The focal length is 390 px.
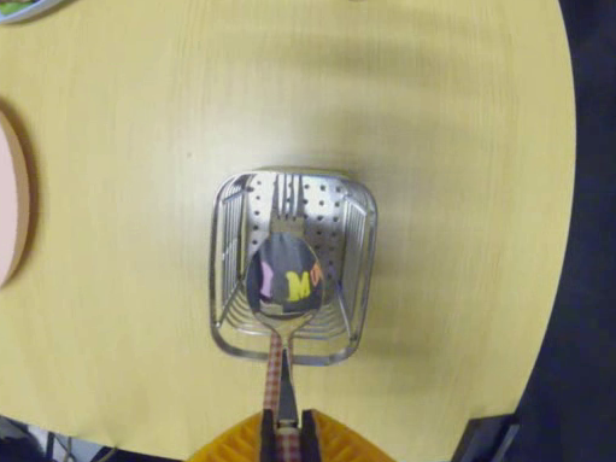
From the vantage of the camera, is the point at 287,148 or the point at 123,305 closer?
the point at 287,148

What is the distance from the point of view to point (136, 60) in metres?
0.248

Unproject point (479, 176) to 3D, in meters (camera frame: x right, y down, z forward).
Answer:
(0.125, -0.047, 0.263)

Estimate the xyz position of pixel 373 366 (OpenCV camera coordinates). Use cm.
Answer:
(5.3, 12.5, 29.5)

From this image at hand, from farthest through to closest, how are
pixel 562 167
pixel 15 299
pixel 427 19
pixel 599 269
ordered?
pixel 599 269
pixel 15 299
pixel 562 167
pixel 427 19

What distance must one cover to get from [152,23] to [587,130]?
0.846m

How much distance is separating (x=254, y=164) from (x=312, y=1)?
149mm

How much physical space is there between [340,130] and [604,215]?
72.4cm

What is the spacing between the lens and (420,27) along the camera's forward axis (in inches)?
9.49

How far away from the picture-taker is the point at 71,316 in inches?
11.48

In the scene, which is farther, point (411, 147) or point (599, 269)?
point (599, 269)

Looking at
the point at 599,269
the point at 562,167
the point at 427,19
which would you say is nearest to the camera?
the point at 427,19

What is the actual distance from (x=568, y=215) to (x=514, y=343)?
0.133 meters

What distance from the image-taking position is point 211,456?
0.096 metres

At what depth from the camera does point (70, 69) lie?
247 mm

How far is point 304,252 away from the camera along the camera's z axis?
0.574 ft

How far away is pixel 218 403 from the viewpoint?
0.306 m

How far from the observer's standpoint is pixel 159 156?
0.264m

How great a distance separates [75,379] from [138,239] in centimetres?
19.1

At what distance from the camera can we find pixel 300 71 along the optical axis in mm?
251

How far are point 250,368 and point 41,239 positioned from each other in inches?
8.68

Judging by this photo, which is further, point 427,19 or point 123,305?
point 123,305

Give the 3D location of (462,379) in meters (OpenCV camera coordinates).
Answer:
(0.136, 0.146, 0.296)
